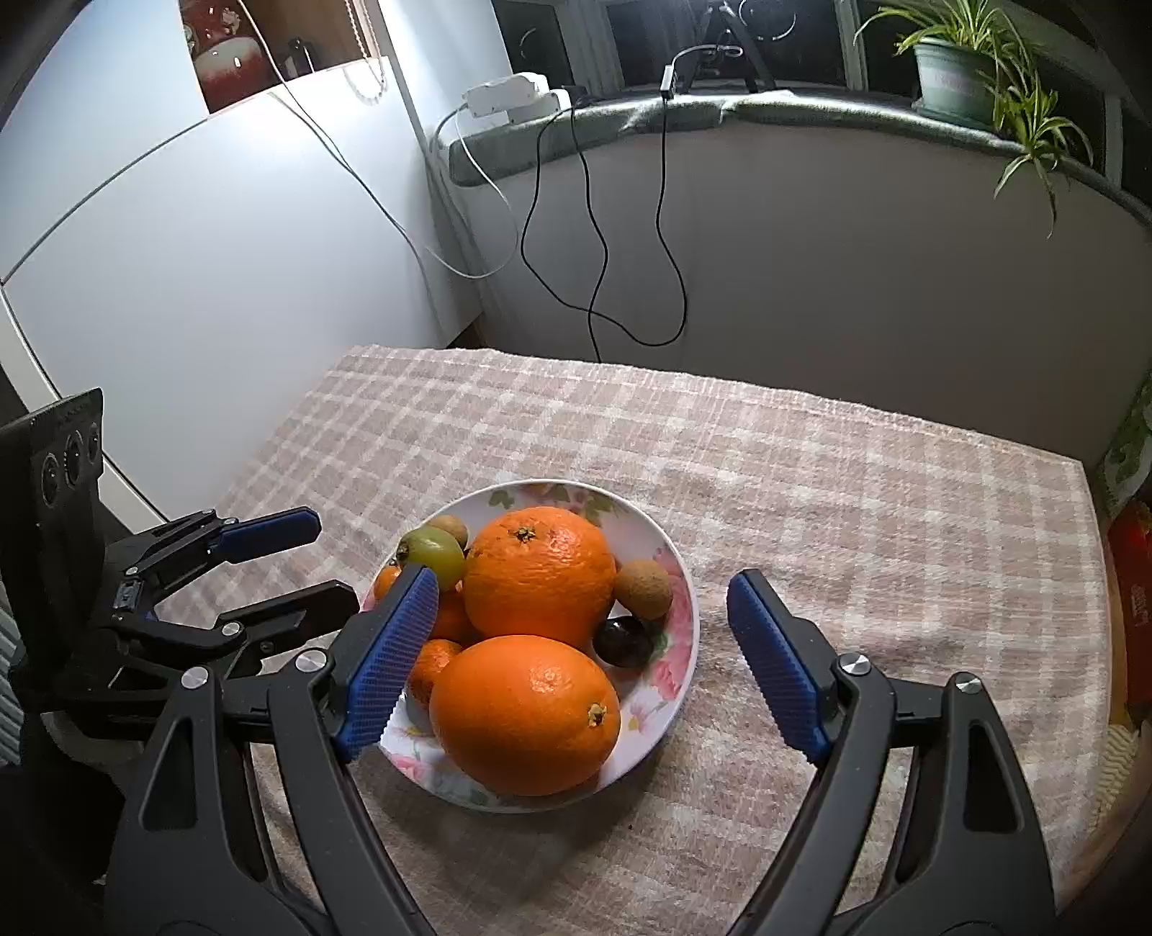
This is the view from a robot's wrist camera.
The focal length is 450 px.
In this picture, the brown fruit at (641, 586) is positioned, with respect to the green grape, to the right.
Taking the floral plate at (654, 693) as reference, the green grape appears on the left side in the photo.
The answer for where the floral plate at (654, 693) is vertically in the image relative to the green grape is down.
